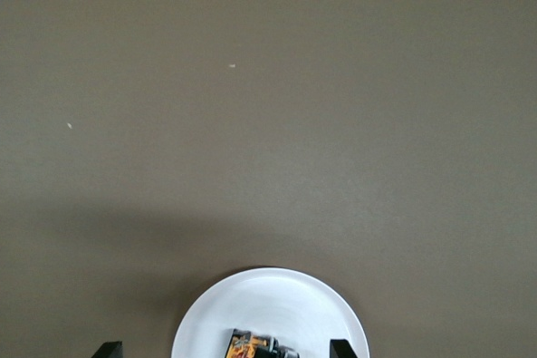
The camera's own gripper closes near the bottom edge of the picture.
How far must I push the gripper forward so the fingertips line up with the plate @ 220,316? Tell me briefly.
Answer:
16.6cm forward.
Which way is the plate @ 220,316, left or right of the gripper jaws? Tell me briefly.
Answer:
Easy: left.
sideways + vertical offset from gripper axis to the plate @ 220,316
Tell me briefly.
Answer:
It's 1.5cm left and 5.3cm down in the gripper's frame.
